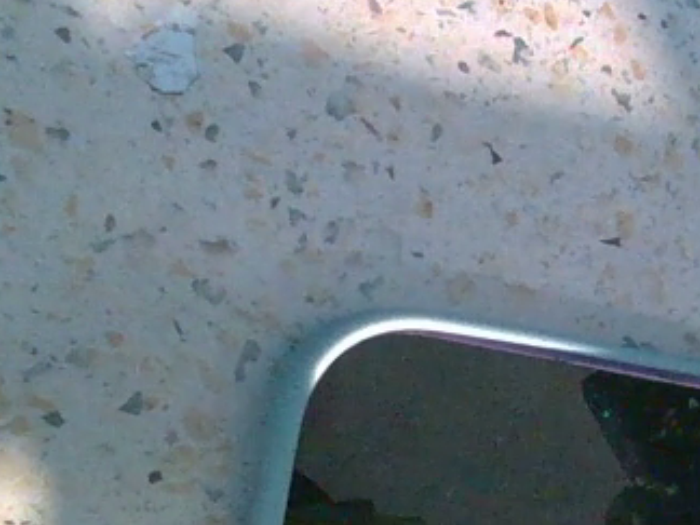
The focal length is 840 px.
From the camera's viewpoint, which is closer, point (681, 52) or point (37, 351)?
point (37, 351)

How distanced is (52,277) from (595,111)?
0.248 ft

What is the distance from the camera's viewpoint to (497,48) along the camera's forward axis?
0.116 metres

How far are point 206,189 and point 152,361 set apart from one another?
21mm

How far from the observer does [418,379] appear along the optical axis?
10.2 cm

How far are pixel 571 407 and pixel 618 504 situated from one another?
0.015 meters

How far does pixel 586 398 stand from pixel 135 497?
5.8cm

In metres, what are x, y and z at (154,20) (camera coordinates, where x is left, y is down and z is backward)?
(0.023, -0.028, -0.103)

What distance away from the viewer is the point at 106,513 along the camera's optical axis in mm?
94

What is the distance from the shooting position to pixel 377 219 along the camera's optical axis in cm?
10.8

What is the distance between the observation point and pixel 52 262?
0.097m

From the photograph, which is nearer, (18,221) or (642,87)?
(18,221)

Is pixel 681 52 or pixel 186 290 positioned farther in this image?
pixel 681 52

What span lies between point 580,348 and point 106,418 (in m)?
0.061

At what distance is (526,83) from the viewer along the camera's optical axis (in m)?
0.117

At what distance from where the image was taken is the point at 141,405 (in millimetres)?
97

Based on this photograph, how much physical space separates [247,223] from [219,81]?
17 millimetres

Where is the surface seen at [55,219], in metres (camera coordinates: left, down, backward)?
(0.033, -0.005, -0.097)

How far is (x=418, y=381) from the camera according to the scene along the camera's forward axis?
0.102 metres

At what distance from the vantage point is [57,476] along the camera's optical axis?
0.307 ft

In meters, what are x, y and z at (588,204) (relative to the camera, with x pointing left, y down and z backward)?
(-0.034, -0.008, -0.117)
